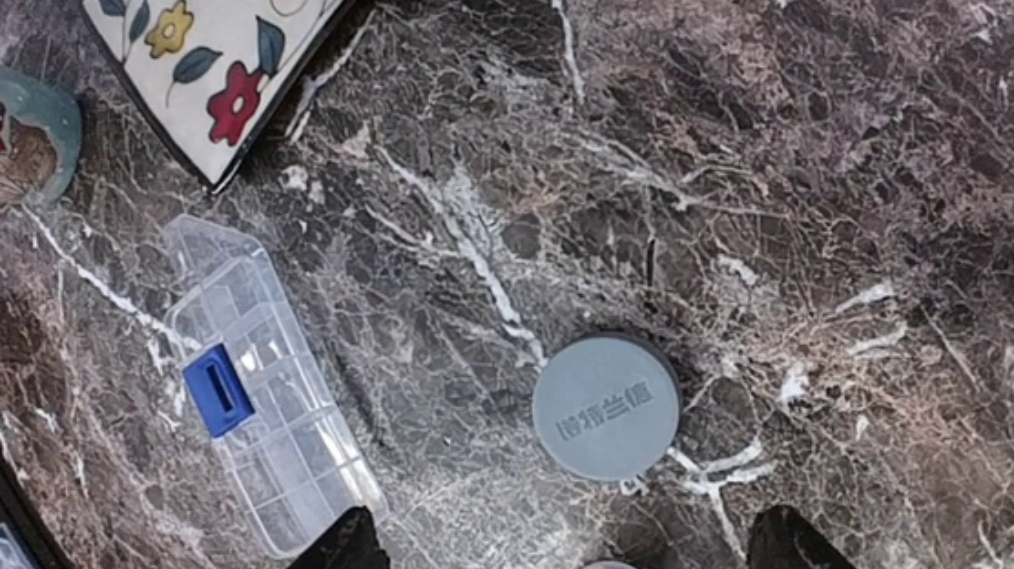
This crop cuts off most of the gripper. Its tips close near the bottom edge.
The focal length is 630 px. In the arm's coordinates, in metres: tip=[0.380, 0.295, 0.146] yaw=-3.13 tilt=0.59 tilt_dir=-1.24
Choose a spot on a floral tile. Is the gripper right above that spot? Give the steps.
Floral tile: at (208, 10)
Spot straight below the gripper: (640, 416)
Gap right in the picture: about -0.216 m
Gap up in the picture: about 0.185 m
Picture right, in the arm's axes = (cos(yaw), sin(yaw)) = (cos(-3.13), sin(-3.13)) = (-1.000, -0.012)
Picture up, in the arm's axes = (-sin(yaw), cos(yaw)) = (0.012, -1.000)
Move = gap right * picture right + gap up * picture up = -0.216 * (-1.000, -0.012) + 0.185 * (0.012, -1.000) = (0.218, -0.182) m
Target = tip + move = (0.380, 0.295) + (0.218, -0.182) = (0.598, 0.113) m
Length of the move = sqrt(0.218^2 + (-0.182)^2) = 0.284 m
Lined up (within 0.02 m)? 0.284 >= 0.02, so no
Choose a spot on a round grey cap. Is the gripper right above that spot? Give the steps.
Round grey cap: at (606, 411)
Spot straight below the gripper: (640, 416)
Gap right in the picture: about -0.012 m
Gap up in the picture: about 0.001 m
Picture right, in the arm's axes = (cos(yaw), sin(yaw)) = (cos(-3.13), sin(-3.13)) = (-1.000, -0.012)
Picture up, in the arm's axes = (-sin(yaw), cos(yaw)) = (0.012, -1.000)
Move = gap right * picture right + gap up * picture up = -0.012 * (-1.000, -0.012) + 0.001 * (0.012, -1.000) = (0.012, -0.001) m
Target = tip + move = (0.380, 0.295) + (0.012, -0.001) = (0.392, 0.294) m
Length of the move = sqrt(0.012^2 + (-0.001)^2) = 0.012 m
Lined up (within 0.02 m)? 0.012 < 0.02, so yes
